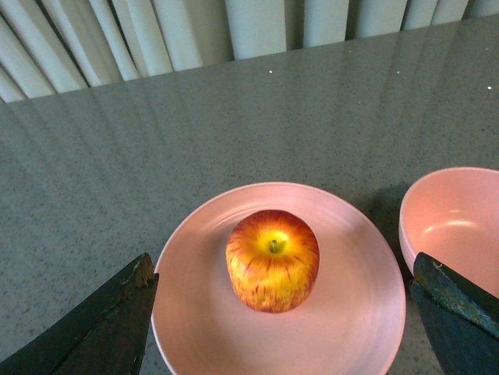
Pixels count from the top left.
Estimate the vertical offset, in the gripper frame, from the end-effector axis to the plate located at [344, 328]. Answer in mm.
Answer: Down: 137 mm
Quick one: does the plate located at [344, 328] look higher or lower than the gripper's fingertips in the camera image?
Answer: Lower
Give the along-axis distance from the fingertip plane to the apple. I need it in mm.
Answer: Around 79 mm
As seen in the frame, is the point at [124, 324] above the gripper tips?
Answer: No
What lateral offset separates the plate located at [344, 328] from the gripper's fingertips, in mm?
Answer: Right: 63 mm
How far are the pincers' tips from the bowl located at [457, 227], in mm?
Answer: Around 253 mm
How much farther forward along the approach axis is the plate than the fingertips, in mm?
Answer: Around 73 mm
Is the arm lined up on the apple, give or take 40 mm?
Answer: No
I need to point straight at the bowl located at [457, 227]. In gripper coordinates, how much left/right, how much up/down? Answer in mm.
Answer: Right: 180 mm; down: 98 mm
